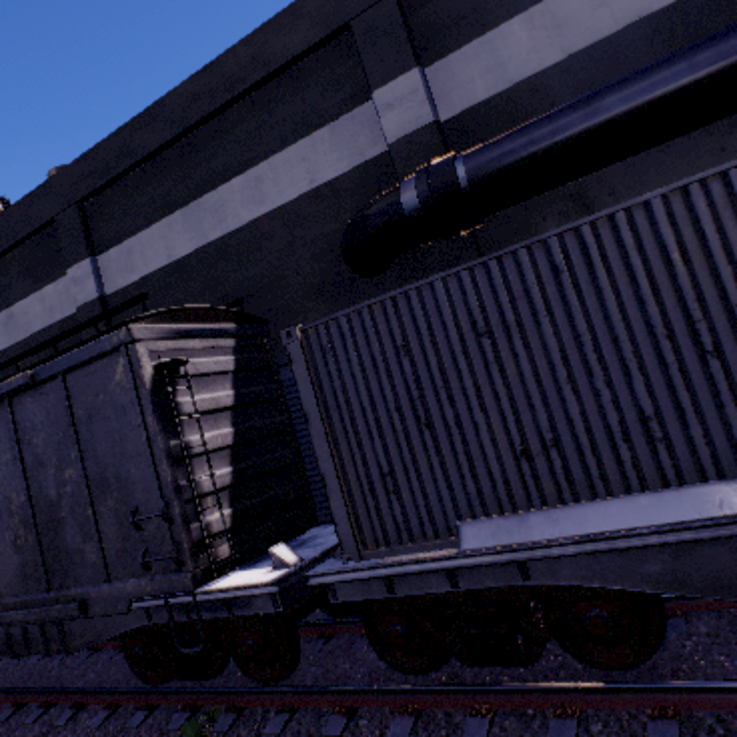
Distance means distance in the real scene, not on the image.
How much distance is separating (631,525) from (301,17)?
10.8 m

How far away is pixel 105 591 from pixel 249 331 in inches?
169

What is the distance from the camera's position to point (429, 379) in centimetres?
658

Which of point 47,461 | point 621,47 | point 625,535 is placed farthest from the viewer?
point 621,47

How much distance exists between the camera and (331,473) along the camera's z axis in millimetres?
7053

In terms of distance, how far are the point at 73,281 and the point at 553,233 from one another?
13124 mm

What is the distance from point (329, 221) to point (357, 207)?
64cm

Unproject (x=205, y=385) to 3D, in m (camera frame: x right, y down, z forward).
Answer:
(-2.34, 0.23, 8.79)

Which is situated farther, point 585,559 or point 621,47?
point 621,47

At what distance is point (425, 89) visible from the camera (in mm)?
11094

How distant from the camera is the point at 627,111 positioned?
862cm

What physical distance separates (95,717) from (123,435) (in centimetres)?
397

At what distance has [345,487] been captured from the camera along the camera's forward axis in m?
7.05

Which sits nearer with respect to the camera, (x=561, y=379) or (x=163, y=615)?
(x=561, y=379)

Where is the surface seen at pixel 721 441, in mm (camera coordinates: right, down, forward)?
(2773, 571, 5553)

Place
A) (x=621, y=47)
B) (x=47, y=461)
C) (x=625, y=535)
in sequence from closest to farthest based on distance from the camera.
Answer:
(x=625, y=535), (x=47, y=461), (x=621, y=47)

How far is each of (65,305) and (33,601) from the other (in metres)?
9.00

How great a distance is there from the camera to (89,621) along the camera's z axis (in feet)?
28.7

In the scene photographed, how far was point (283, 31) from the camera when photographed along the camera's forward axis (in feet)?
39.9

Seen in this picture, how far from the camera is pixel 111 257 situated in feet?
49.1

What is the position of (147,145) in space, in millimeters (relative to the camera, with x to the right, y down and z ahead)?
(-5078, -5089, 13886)

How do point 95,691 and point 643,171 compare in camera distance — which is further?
point 643,171

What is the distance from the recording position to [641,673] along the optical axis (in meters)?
6.44
